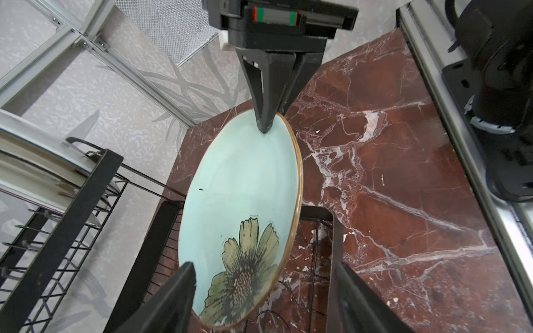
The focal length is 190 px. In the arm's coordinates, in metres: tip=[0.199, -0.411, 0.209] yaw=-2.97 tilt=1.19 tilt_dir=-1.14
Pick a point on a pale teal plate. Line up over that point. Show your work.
Pale teal plate: pixel (243, 202)
Going straight down, the gripper lands at: (352, 296)
Offset right in the image ≈ -0.057 m
Offset up in the image ≈ 0.072 m
Image right, in the arm's axes = (cos(yaw), sin(yaw)) = (cos(-2.97), sin(-2.97)) = (-0.985, -0.171)
Image up, in the arm's axes = (-sin(yaw), cos(yaw)) = (0.171, -0.985)
Move = offset right · image right + offset up · image up = -0.057 · (-0.985, -0.171) + 0.072 · (0.171, -0.985) = (0.068, -0.061) m
New position = tip + move = (0.199, -0.411) + (0.068, -0.061) = (0.267, -0.472) m
Length of the move = √(0.068² + (-0.061)²) = 0.091 m
Lined up to begin with (within 0.02 m)? 0.091 ≥ 0.02, so no
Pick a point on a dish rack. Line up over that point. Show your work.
Dish rack: pixel (45, 255)
Going straight down, the gripper lands at: (352, 296)
Offset right in the image ≈ -0.196 m
Offset up in the image ≈ 0.023 m
Image right, in the arm's axes = (cos(yaw), sin(yaw)) = (cos(-2.97), sin(-2.97)) = (-0.985, -0.171)
Image up, in the arm's axes = (-sin(yaw), cos(yaw)) = (0.171, -0.985)
Move = offset right · image right + offset up · image up = -0.196 · (-0.985, -0.171) + 0.023 · (0.171, -0.985) = (0.197, 0.011) m
New position = tip + move = (0.199, -0.411) + (0.197, 0.011) = (0.396, -0.400) m
Length of the move = √(0.197² + 0.011²) = 0.197 m
Lined up to begin with (within 0.02 m)? 0.197 ≥ 0.02, so no
